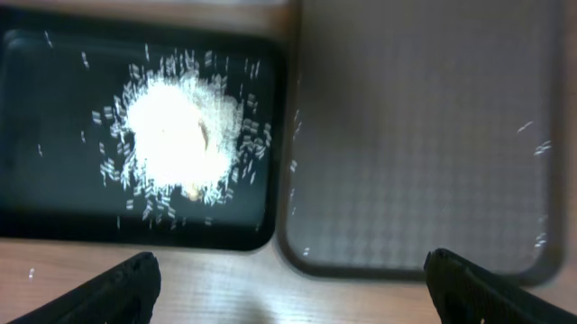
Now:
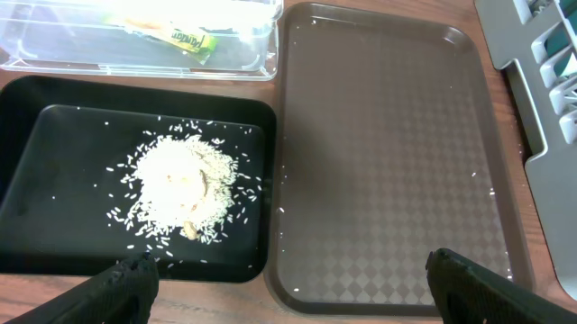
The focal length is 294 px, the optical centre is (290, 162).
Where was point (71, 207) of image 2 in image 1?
[60, 161]
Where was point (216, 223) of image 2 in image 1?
[220, 183]
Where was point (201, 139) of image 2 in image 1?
[199, 75]
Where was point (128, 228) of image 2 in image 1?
[125, 187]
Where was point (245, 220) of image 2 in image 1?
[252, 180]
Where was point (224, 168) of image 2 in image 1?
[227, 114]
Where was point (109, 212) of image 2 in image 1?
[103, 170]
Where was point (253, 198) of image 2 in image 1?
[261, 154]
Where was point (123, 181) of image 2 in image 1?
[113, 134]
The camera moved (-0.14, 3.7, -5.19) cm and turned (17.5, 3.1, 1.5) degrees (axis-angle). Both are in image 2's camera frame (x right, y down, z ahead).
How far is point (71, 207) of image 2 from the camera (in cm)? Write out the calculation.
Match in image 1: (60, 161)
Lens distortion: small
With the camera's turn undone = (60, 161) rotated by (-17.5, -3.1, -1.5) degrees = (21, 263)
Disparity in y = 263 - 207 = 56 px
Pixels from centre = 263 - 162 = 101 px
Depth = (focal length * move down - pixels from centre * move ahead) / disparity = (294 * 3.7 - 101 * (-5.19)) / 56 = (1087.8 - (-524.19)) / 56 = 1611.99 / 56 = 28.8 cm
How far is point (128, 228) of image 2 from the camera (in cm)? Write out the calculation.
Match in image 1: (125, 187)
Lens distortion: small
With the camera's turn undone = (125, 187) rotated by (-17.5, -3.1, -1.5) degrees = (91, 291)
Disparity in y = 291 - 228 = 63 px
Pixels from centre = 291 - 162 = 129 px
Depth = (focal length * move down - pixels from centre * move ahead) / disparity = (294 * 3.7 - 129 * (-5.19)) / 63 = (1087.8 - (-669.51)) / 63 = 1757.31 / 63 = 27.9 cm
